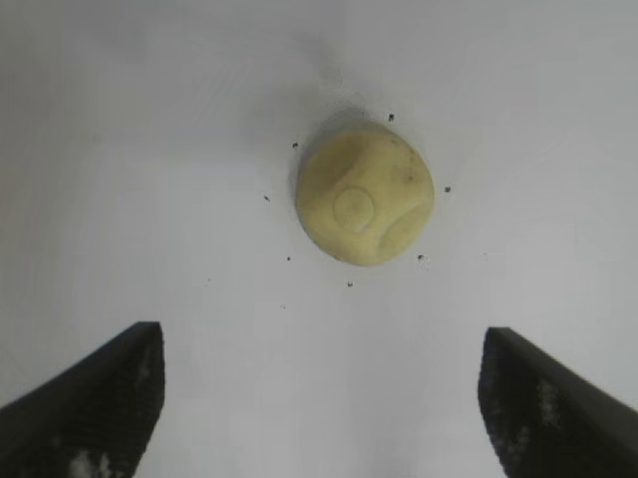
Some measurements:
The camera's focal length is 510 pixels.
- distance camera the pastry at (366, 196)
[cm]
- 21.3 cm.
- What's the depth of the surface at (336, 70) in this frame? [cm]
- 24.4 cm.
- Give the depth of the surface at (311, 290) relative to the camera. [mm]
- 265 mm.
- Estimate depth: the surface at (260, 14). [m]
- 0.243 m.
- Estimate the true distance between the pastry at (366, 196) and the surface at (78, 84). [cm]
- 15.6 cm.
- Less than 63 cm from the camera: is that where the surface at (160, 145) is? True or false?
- True.
